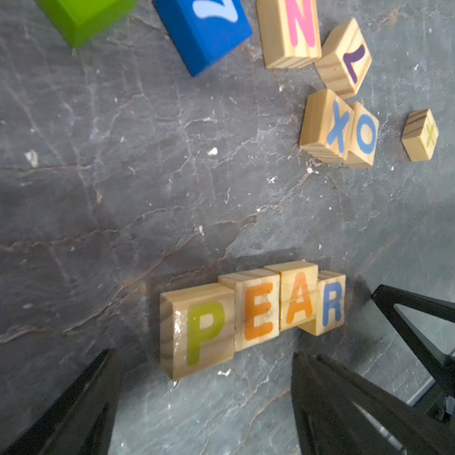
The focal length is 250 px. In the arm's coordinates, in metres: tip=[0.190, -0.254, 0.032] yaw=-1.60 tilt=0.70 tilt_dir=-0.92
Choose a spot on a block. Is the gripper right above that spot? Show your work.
Block: pixel (287, 18)
Spot straight below the gripper: (191, 354)
Offset right in the image ≈ 0.053 m
Offset up in the image ≈ 0.140 m
Image right, in the arm's axes = (cos(yaw), sin(yaw)) = (cos(-1.60), sin(-1.60)) = (-0.029, -1.000)
Image up, in the arm's axes = (-sin(yaw), cos(yaw)) = (1.000, -0.029)
Move = offset right × image right + offset up × image up = 0.053 × (-0.029, -1.000) + 0.140 × (1.000, -0.029) = (0.138, -0.057) m
Goal = tip + move = (0.190, -0.254) + (0.138, -0.057) = (0.328, -0.311) m
Distance to move = √(0.138² + (-0.057)²) = 0.149 m
Lined up (within 0.02 m)? 0.149 ≥ 0.02, so no
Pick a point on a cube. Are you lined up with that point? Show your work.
Cube: pixel (342, 65)
Spot straight below the gripper: (191, 354)
Offset right in the image ≈ 0.100 m
Offset up in the image ≈ 0.131 m
Image right, in the arm's axes = (cos(yaw), sin(yaw)) = (cos(-1.60), sin(-1.60)) = (-0.029, -1.000)
Image up, in the arm's axes = (-sin(yaw), cos(yaw)) = (1.000, -0.029)
Move = offset right × image right + offset up × image up = 0.100 × (-0.029, -1.000) + 0.131 × (1.000, -0.029) = (0.128, -0.104) m
Goal = tip + move = (0.190, -0.254) + (0.128, -0.104) = (0.318, -0.358) m
Distance to move = √(0.128² + (-0.104)²) = 0.165 m
Lined up (within 0.02 m)? 0.165 ≥ 0.02, so no
